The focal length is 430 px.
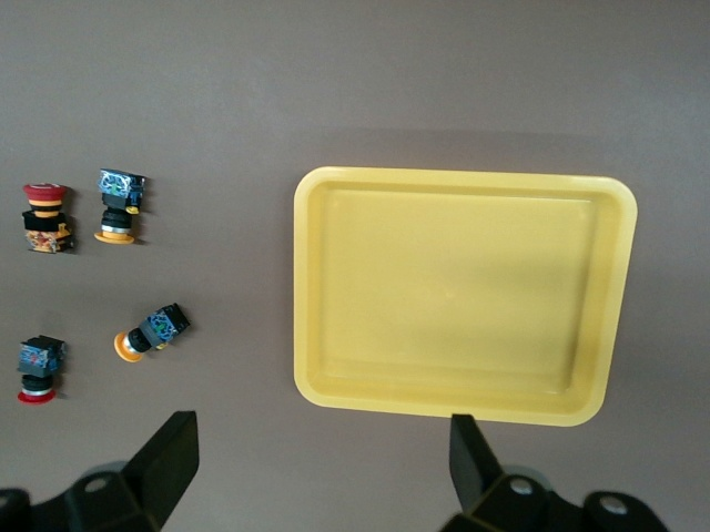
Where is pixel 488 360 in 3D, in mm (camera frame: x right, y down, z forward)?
(147, 105, 482)

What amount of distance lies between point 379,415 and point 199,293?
25.8 cm

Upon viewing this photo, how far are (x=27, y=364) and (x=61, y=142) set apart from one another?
0.269 meters

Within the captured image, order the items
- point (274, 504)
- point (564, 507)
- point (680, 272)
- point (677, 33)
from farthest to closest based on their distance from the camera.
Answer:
point (274, 504)
point (680, 272)
point (677, 33)
point (564, 507)

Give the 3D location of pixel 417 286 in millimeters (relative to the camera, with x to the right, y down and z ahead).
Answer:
(65, 20, 471)

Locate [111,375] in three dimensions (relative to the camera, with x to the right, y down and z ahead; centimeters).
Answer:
(-31.3, 13.7, 54.2)

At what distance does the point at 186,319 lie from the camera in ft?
1.670

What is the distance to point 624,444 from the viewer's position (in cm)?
48.7

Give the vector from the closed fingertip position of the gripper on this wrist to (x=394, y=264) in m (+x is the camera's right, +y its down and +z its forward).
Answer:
(0.050, -0.064, 0.304)

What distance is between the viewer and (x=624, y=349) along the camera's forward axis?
46.2 cm

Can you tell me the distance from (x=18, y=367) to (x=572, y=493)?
714mm

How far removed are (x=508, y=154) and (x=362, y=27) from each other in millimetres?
192

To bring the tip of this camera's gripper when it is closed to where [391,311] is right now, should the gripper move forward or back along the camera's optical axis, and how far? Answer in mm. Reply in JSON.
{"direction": "forward", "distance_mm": 317}

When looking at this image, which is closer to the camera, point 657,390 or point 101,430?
point 657,390

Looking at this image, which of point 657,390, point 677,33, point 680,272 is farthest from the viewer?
point 657,390

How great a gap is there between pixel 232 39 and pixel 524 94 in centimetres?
29.8

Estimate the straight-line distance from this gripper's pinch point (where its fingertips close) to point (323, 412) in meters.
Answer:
0.375

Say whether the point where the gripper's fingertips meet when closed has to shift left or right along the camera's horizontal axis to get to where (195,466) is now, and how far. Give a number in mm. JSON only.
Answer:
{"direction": "left", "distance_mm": 45}

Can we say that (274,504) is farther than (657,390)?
Yes

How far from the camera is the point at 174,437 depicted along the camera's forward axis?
129 millimetres

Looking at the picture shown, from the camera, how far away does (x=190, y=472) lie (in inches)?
5.65

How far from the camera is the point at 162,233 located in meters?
0.491

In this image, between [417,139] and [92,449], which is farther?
[92,449]

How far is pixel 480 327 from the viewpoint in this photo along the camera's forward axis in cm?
47.4

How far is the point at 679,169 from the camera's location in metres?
0.416

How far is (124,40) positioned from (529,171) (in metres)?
0.442

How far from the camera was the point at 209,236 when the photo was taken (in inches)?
19.11
